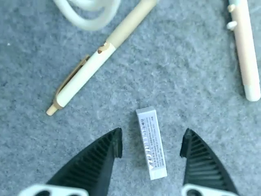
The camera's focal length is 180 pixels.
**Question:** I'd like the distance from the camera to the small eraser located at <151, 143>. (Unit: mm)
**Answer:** 151 mm from the camera.

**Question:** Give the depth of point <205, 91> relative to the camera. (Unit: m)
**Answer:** Looks like 0.162 m.

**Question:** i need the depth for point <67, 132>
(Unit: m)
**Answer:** 0.162 m.

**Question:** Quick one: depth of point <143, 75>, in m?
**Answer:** About 0.157 m.

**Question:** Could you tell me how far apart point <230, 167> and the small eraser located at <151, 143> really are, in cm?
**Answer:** 8.2 cm

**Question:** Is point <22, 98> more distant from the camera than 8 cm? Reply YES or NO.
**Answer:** YES.

